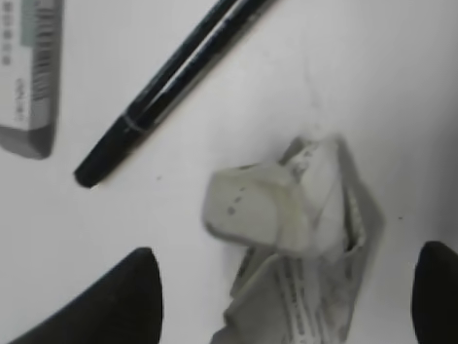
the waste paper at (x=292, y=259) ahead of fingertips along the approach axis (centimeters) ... 0.6
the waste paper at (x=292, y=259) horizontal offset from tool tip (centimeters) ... 0.1 to the right
